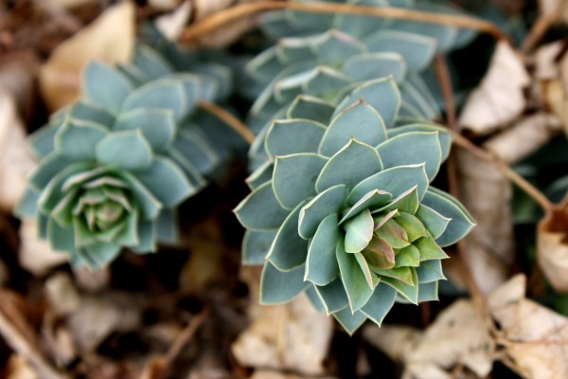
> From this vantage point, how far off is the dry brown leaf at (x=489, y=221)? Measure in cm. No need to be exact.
Maybe 31 centimeters.
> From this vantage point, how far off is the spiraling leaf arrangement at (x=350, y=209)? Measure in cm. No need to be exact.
Depth: 25 centimeters.
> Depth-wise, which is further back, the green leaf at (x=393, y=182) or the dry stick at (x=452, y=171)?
The dry stick, by depth.
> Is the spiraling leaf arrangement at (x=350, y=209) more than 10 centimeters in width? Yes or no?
no
